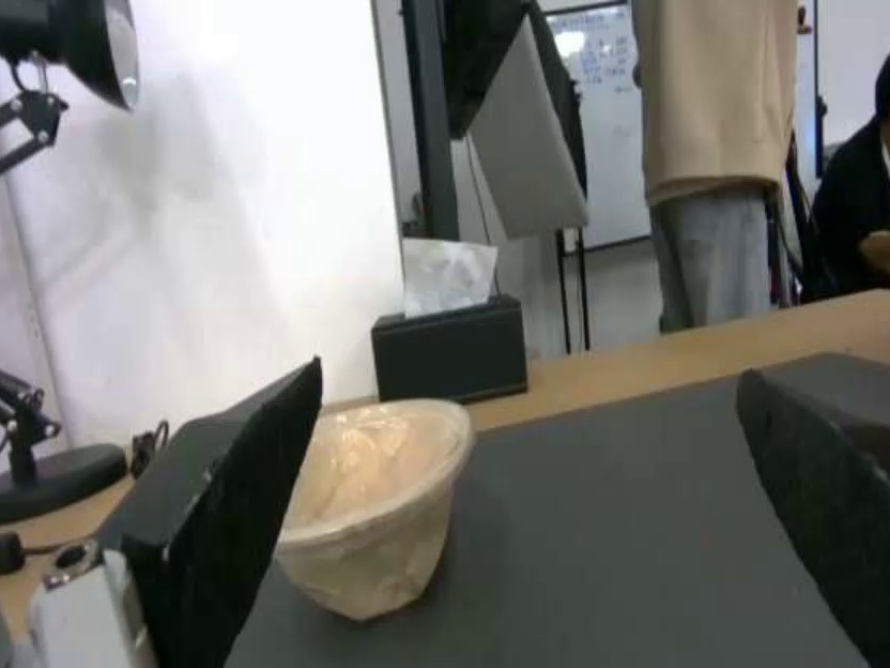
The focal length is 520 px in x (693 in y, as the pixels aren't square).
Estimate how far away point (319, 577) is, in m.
0.28
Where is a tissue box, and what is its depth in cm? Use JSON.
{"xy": [464, 357], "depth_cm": 68.7}
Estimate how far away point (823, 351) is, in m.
0.67
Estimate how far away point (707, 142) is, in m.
1.23
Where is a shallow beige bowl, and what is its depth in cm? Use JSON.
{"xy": [365, 528], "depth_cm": 25.9}
